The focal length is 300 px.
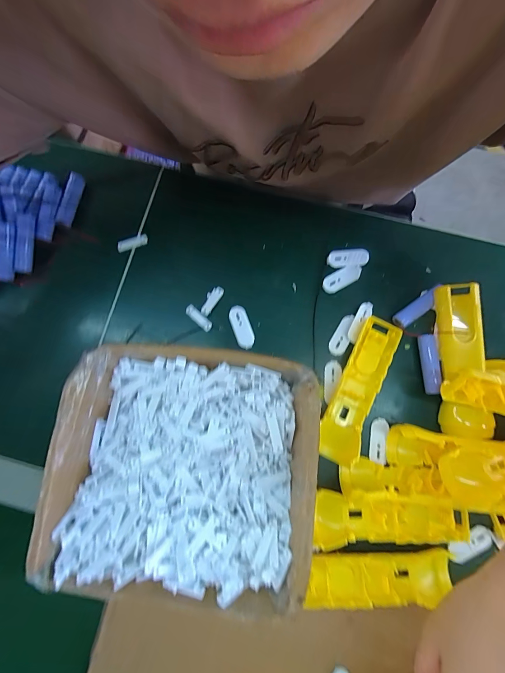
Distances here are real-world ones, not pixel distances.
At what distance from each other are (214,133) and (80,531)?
361 millimetres

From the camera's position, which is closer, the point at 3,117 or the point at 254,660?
the point at 3,117

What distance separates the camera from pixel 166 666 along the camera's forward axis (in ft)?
0.985

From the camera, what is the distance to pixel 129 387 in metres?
0.312

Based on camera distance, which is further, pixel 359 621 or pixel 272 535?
pixel 359 621

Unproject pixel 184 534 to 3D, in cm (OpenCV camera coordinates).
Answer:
(-6.0, 17.6, 26.7)

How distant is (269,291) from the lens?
1.221 ft

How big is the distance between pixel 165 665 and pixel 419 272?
51.0 centimetres

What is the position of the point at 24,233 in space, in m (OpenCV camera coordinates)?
(-0.270, -0.121, 0.356)

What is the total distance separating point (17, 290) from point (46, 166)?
0.512ft

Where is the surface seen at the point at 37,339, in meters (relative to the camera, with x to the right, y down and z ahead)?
(-0.306, 0.004, 0.430)

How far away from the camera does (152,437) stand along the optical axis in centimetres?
30.6

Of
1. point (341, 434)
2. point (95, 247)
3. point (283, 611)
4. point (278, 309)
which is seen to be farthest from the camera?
point (95, 247)

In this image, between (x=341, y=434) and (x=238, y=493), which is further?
(x=341, y=434)

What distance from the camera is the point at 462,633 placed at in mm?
216

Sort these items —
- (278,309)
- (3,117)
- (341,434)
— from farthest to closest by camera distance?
(278,309)
(341,434)
(3,117)

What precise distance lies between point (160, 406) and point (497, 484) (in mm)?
328

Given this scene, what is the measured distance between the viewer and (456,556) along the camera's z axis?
12.20 inches

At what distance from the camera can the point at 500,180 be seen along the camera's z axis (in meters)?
1.163

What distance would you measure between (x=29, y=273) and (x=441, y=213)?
4.811 feet

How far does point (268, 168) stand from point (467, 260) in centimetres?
28.0

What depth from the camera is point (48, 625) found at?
379mm

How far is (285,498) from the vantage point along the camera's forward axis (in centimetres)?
28.0
